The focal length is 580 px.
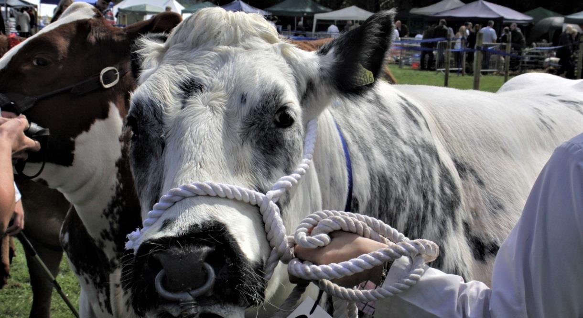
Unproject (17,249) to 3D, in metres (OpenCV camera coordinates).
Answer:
(-2.93, 0.96, 6.16)

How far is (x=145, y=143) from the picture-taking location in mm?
1966

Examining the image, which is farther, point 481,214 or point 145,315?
point 481,214

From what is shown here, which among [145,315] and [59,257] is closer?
[145,315]

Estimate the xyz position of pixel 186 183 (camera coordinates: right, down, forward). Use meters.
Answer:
(-0.29, 0.07, 1.61)

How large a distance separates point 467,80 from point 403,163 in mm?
16668

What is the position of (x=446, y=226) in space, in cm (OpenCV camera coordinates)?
(70, 30, 260)

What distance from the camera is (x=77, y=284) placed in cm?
520

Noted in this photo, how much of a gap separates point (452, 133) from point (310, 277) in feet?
5.64

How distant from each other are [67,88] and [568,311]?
280 cm

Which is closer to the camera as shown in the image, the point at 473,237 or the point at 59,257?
the point at 473,237

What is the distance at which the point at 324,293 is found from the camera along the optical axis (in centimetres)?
222

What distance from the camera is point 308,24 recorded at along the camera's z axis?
3716 cm

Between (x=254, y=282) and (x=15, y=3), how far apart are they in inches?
1395

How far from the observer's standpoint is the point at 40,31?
329 cm

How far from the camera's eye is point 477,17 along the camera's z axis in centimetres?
3027

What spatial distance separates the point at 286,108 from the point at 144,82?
1.72 feet

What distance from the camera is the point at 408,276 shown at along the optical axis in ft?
4.75

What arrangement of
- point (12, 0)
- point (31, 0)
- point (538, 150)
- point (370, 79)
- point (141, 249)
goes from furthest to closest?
point (12, 0)
point (31, 0)
point (538, 150)
point (370, 79)
point (141, 249)

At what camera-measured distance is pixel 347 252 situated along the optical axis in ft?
4.99

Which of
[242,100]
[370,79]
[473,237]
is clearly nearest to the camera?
[242,100]

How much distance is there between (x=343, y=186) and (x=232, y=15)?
0.78 metres

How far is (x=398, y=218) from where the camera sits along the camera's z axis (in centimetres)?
250
